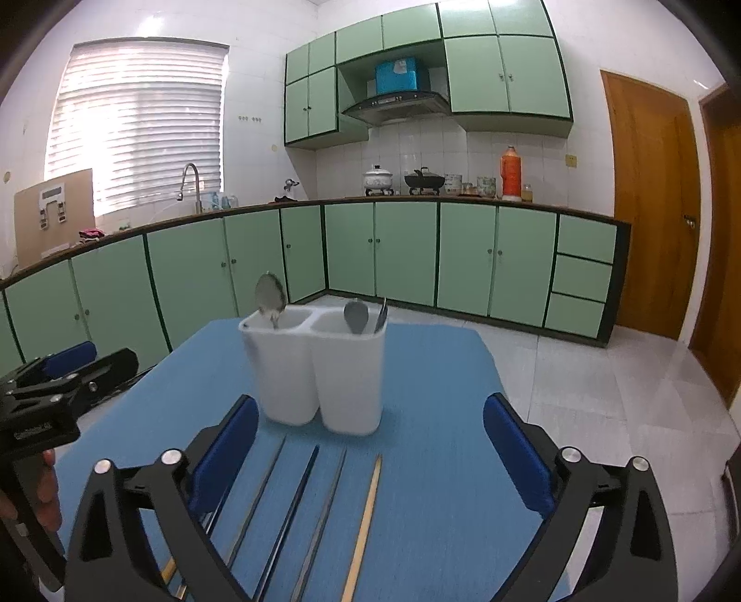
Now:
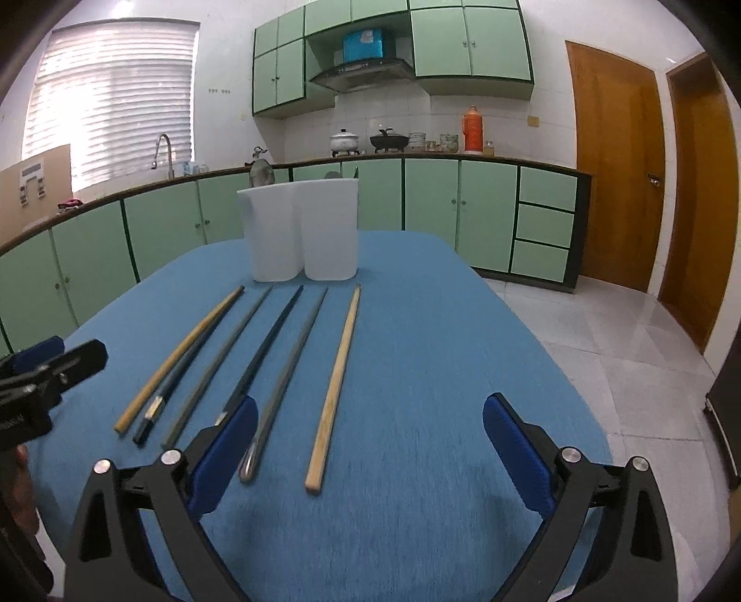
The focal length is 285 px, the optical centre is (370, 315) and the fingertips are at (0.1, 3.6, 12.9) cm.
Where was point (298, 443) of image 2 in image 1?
out of view
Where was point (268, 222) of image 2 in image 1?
[277, 364]
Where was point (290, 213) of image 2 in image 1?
[302, 357]
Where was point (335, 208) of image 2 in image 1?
[351, 361]
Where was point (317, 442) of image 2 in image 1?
out of view
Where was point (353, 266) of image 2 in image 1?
[375, 417]
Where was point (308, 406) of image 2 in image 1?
out of view
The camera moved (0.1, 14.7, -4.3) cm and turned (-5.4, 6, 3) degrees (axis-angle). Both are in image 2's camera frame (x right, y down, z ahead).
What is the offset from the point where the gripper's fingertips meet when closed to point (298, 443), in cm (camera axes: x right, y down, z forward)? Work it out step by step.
Match in image 1: out of view, so can't triangulate
Depth ~ 13.9 cm
Right of the camera ~ -3.9 cm
Down from the camera ~ 6.9 cm
From the fingertips = (right, down, depth) - fingertips = (-3.9, 6.9, 13.9) - (0.1, 3.6, 12.9) = (-4.0, 3.3, 1.0) cm
Would closing now pinch that exact spot? no
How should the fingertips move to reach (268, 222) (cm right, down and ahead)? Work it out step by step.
Match in image 1: (277, 364)
Lens distortion: too large to triangulate
Depth ~ 31.3 cm
Right of the camera ~ -12.3 cm
Down from the camera ~ -11.1 cm
From the fingertips = (right, down, depth) - fingertips = (-12.3, -11.1, 31.3) - (0.1, 3.6, 12.9) = (-12.4, -14.7, 18.4) cm
Would closing now pinch that exact spot? no
